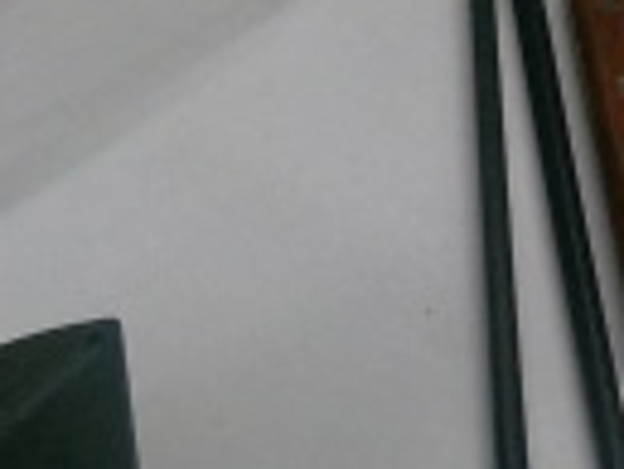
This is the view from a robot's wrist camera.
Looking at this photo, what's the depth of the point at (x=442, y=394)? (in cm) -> ~16.2 centimetres
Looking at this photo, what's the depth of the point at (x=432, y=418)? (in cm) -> ~15.9 centimetres
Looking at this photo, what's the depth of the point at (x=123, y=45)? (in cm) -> ~21.7 centimetres
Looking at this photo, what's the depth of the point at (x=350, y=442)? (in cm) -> ~15.7 centimetres
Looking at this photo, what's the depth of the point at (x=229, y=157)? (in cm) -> ~19.6 centimetres
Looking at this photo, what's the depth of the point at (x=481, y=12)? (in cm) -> ~21.9 centimetres
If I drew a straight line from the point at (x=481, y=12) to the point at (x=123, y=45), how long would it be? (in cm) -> ~7.1 centimetres
